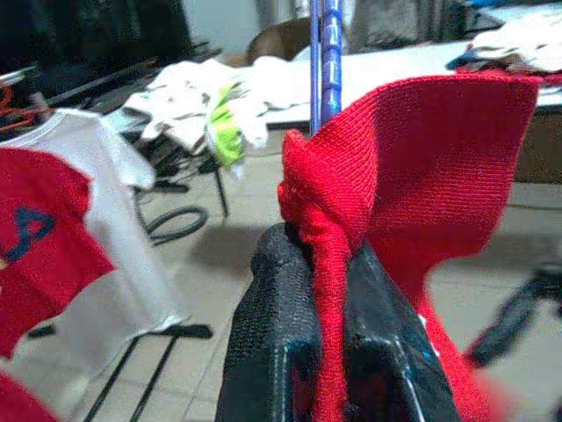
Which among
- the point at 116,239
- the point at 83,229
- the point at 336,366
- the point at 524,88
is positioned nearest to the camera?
the point at 336,366

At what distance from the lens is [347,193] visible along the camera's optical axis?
0.069 metres

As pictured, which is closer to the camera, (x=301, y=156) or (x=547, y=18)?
(x=301, y=156)

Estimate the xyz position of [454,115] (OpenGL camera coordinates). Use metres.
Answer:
(0.042, 0.024, -0.087)

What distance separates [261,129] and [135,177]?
0.378 meters

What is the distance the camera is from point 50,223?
0.756 metres

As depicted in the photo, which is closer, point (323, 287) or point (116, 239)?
point (323, 287)

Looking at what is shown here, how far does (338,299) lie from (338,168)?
0.025m

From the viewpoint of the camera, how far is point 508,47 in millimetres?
799

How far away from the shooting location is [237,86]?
34.25 inches

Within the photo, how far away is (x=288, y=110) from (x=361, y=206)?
856 millimetres

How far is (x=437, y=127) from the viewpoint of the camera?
0.088 metres

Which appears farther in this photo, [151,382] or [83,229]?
[151,382]

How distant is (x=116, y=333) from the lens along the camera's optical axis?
1128 mm

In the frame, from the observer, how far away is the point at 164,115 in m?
0.880

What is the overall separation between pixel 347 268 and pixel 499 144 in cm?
5.9

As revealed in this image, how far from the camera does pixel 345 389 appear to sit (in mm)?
59

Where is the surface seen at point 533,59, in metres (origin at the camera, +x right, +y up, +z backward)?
(0.518, 0.325, -0.741)

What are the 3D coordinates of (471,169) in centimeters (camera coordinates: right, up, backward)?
(5.1, 1.2, -9.7)

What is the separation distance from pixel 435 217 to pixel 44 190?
2.709 ft

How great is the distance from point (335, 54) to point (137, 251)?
1066mm

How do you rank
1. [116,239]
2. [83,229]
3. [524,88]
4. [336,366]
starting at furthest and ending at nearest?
[116,239], [83,229], [524,88], [336,366]

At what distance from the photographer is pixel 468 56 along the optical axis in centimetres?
88.6
